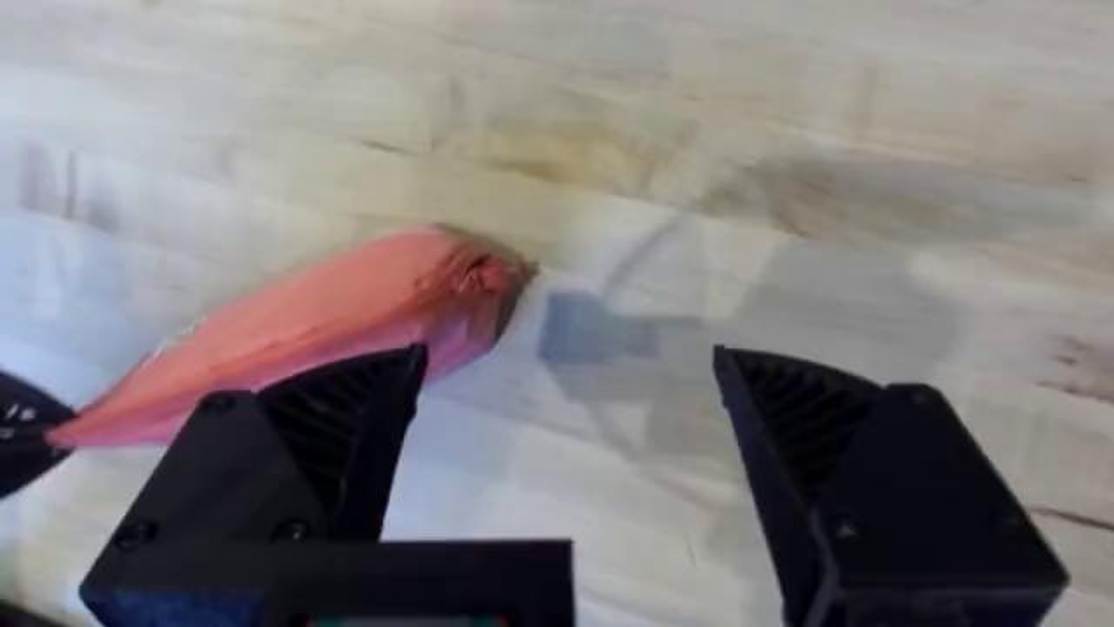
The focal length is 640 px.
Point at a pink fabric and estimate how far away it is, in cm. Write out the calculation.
Position in the image: (423, 288)
Edge pixels: (127, 375), (528, 278)
Apparent size = sqrt((528 - 127)^2 + (375 - 278)^2) = 413 px
True size: about 20.3 cm
Distance from the camera = focal length * true size / apparent size = 640 * 20.3 / 413 = 31.5 cm
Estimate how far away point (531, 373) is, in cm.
35.7
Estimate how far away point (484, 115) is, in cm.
34.8
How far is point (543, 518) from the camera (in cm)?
36.5
